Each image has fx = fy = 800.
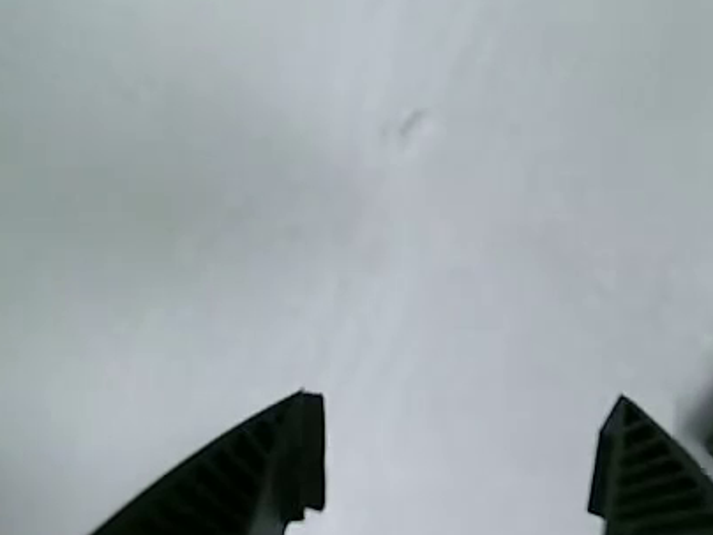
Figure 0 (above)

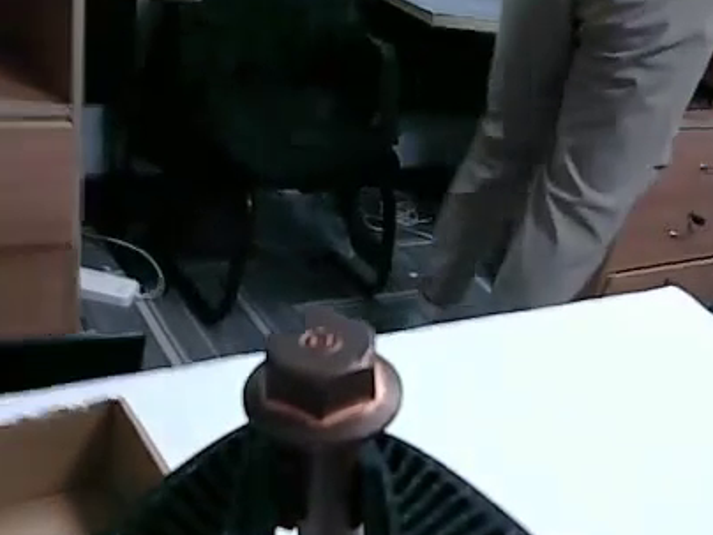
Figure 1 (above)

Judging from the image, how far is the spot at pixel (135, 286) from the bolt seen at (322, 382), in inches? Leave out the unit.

52.1

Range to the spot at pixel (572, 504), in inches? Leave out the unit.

16.6

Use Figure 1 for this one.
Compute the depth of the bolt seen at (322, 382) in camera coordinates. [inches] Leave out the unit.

4.2

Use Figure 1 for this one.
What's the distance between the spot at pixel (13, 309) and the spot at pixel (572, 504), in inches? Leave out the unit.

31.2

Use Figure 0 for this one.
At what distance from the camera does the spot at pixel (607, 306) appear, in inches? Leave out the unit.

7.7

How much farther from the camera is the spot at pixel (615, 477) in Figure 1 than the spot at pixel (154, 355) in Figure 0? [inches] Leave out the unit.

10.0

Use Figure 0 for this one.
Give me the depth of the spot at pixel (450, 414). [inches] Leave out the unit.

7.6

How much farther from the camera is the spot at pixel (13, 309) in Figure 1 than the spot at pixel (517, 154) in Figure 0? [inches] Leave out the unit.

31.3

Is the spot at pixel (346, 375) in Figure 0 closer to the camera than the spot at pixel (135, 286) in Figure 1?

yes

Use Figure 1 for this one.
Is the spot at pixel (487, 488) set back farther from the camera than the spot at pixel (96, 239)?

no

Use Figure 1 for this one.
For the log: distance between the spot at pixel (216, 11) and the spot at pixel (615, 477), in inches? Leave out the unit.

45.7

